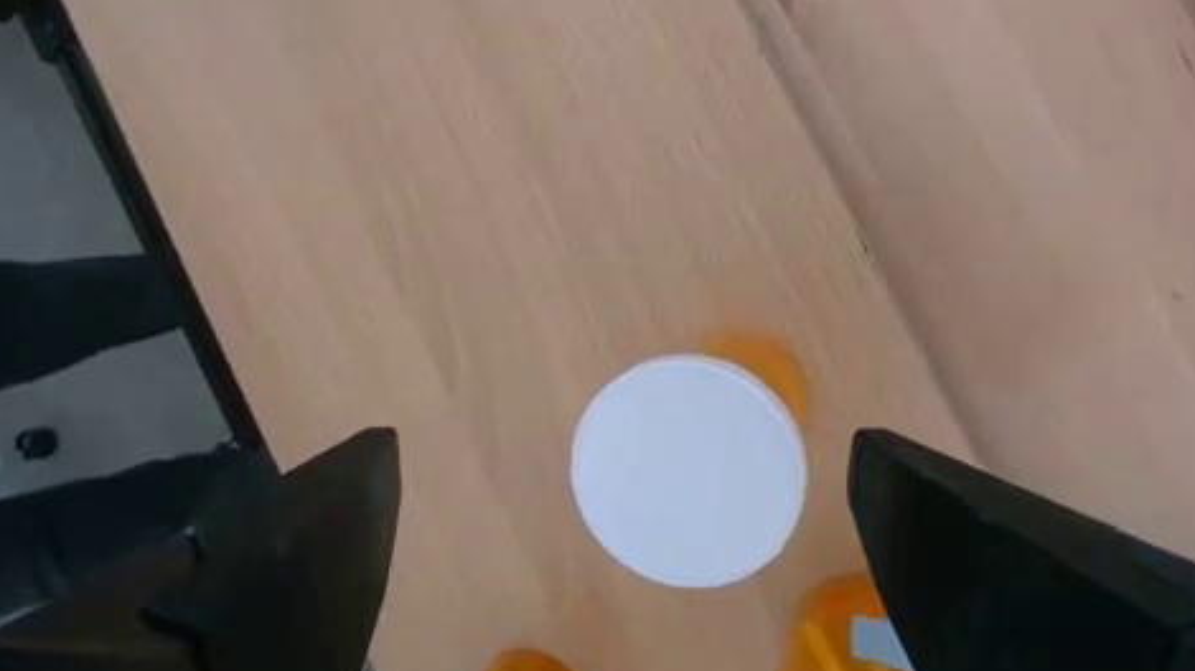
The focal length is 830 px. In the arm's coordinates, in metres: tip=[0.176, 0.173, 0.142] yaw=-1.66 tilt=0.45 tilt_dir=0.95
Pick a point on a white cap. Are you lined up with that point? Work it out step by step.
White cap: pixel (690, 443)
Going straight down, the gripper lands at: (712, 387)
Offset right in the image ≈ -0.004 m
Offset up in the image ≈ -0.010 m
Image right, in the arm's axes = (cos(yaw), sin(yaw)) = (cos(-1.66), sin(-1.66)) = (-0.089, -0.996)
Image up, in the arm's axes = (-sin(yaw), cos(yaw)) = (0.996, -0.089)
Move = offset right × image right + offset up × image up = -0.004 × (-0.089, -0.996) + (-0.010) × (0.996, -0.089) = (-0.010, 0.005) m
New position = tip + move = (0.176, 0.173) + (-0.010, 0.005) = (0.166, 0.178) m
Length of the move = √((-0.010)² + 0.005²) = 0.011 m
Lined up (within 0.02 m)? 0.011 < 0.02, so yes
